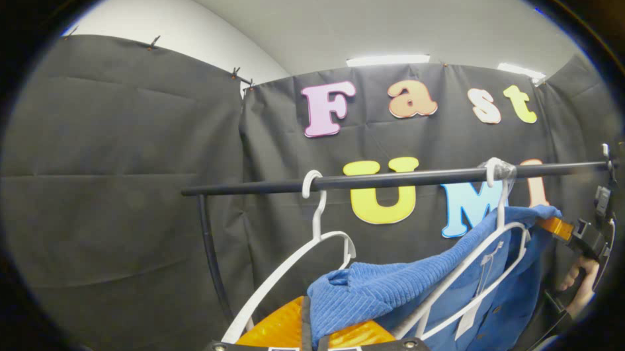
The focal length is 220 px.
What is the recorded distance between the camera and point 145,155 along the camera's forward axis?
623mm

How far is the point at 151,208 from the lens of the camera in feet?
1.978

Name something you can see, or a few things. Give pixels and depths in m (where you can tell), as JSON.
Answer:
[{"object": "garment", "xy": [392, 282]}, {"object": "rail", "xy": [392, 178], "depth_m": 0.228}, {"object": "white hanger", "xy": [485, 262]}]

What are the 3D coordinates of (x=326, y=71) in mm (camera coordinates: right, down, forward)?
(79, -672, 1066)

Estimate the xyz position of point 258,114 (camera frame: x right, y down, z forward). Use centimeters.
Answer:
(-30.5, -39.3, 112.4)

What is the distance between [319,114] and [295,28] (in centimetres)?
164.6

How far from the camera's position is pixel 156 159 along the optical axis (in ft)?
2.188

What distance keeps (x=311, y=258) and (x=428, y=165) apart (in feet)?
2.300

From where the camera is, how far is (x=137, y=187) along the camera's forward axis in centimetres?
57.2

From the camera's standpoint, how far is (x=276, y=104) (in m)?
1.102

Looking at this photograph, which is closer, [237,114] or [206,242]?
[206,242]

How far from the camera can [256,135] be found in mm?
1080

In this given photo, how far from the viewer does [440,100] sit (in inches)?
33.66

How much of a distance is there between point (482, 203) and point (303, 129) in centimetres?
94.8

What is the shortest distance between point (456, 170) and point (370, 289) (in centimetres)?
18.5

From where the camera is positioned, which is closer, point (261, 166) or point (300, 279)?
point (300, 279)

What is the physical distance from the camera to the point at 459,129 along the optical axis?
0.806m

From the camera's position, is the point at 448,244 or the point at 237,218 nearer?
the point at 448,244
